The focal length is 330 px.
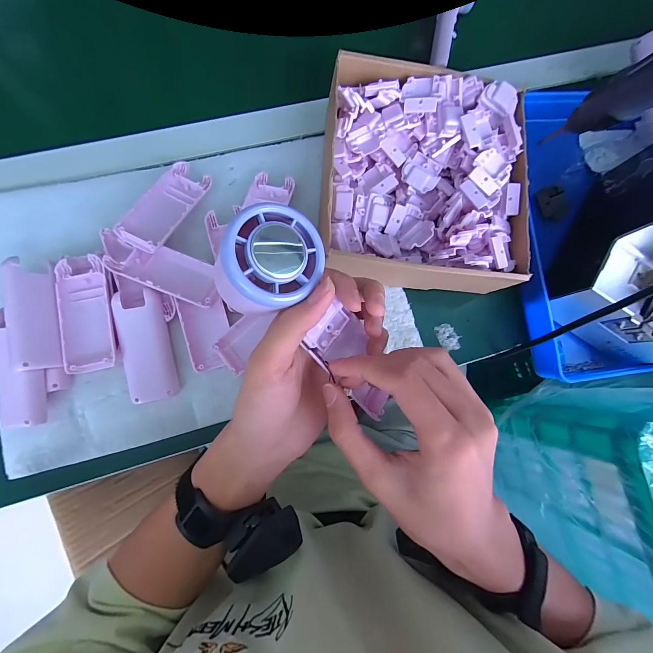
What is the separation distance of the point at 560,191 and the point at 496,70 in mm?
193

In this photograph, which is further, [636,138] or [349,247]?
[636,138]

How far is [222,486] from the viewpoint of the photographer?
0.757 ft

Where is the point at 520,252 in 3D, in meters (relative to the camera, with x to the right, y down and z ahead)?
(0.187, -0.072, 0.320)

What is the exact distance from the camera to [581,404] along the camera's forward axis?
0.410m

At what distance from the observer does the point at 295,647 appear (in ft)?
0.607

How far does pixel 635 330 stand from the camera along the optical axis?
309 millimetres

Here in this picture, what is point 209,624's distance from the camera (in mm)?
225

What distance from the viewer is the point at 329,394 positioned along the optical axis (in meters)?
0.207

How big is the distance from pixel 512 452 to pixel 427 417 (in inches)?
16.49

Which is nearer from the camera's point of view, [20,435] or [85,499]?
[20,435]

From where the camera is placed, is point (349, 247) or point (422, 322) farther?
point (422, 322)

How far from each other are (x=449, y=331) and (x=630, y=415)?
19.3cm

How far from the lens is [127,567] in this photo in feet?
0.841

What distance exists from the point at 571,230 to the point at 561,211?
0.026 m

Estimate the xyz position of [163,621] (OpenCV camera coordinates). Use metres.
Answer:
(-0.123, 0.222, 0.251)

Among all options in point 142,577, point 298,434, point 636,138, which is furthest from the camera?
point 636,138

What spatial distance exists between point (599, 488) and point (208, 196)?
0.520m

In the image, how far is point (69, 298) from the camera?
0.307 m

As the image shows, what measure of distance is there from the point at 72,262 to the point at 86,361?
0.323ft

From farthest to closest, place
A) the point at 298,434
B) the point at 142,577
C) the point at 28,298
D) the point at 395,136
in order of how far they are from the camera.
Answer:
the point at 395,136, the point at 28,298, the point at 142,577, the point at 298,434

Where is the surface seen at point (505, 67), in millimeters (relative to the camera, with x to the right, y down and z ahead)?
(234, -339, 435)

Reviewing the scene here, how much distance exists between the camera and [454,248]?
12.06 inches
